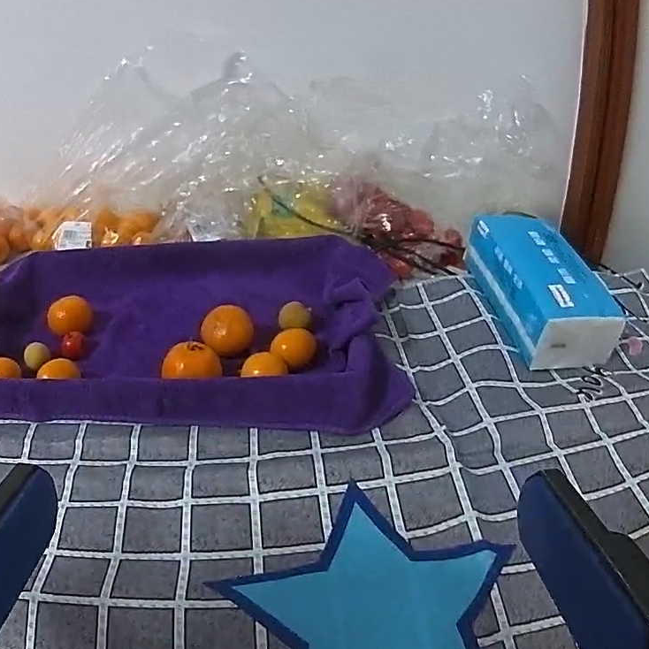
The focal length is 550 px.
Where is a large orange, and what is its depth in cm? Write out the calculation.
Pixel: (187, 361)
Opposite edges: (164, 360), (219, 360)
Apparent size = 219 − 164 = 55 px
True size ≈ 4.1 cm
Depth = focal length × true size / apparent size = 550 × 4.1 / 55 = 41.0 cm
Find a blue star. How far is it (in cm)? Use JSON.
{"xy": [373, 620], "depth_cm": 25.2}
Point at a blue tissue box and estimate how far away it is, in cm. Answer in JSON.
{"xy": [554, 309], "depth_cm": 38.1}
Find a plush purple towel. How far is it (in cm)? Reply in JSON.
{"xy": [152, 297], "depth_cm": 51.6}
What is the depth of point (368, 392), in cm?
37.3
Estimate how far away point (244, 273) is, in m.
0.54
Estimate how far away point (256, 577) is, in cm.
27.7
